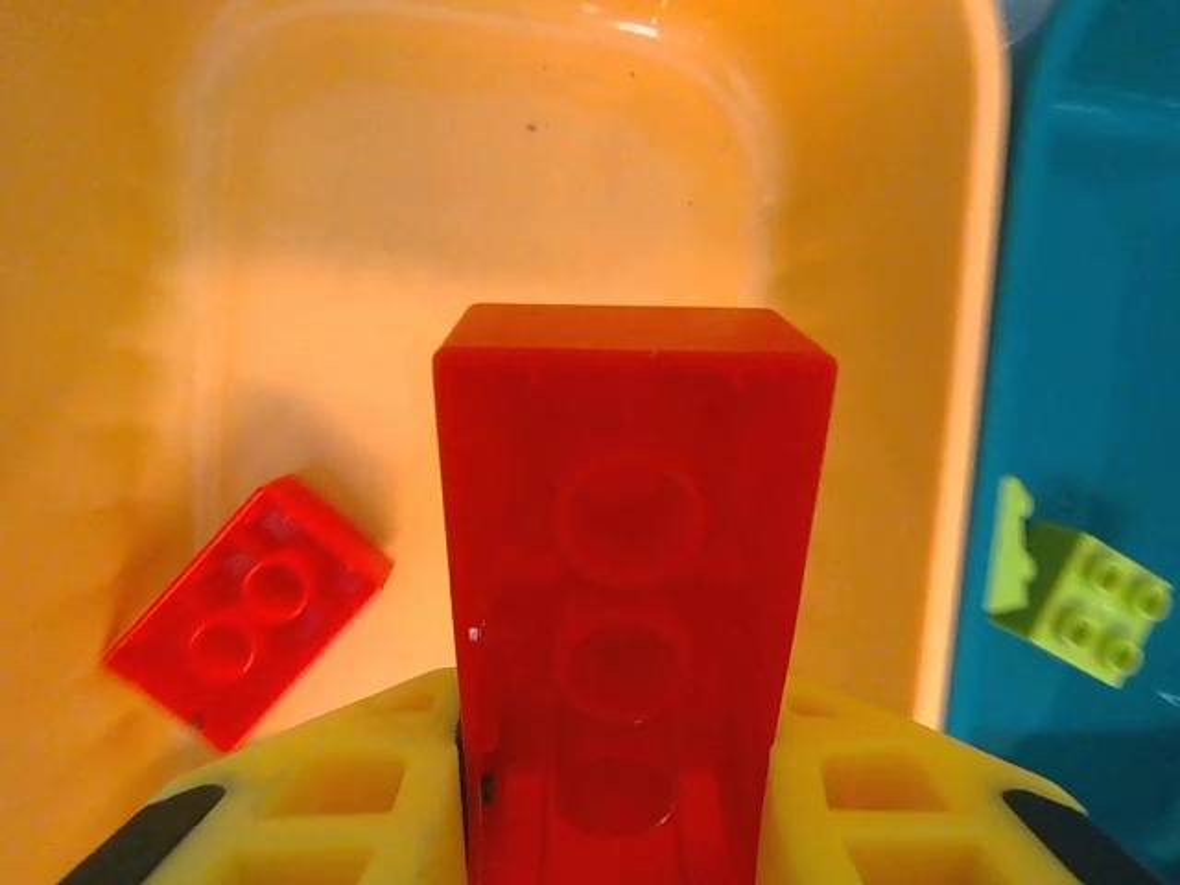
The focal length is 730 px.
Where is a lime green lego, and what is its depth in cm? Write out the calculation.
Location: (1088, 603)
Opposite edges: (1027, 639), (1095, 538)
Span in pixels = sqrt((1095 - 1027)^2 + (639 - 538)^2) = 122 px
Actual span ≈ 3.1 cm
Depth = focal length * actual span / span in pixels = 730 * 3.1 / 122 = 18.5 cm
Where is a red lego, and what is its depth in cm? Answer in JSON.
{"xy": [633, 450], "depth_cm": 6.1}
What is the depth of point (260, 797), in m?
0.063
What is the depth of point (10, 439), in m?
0.113
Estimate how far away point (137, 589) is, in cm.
14.7
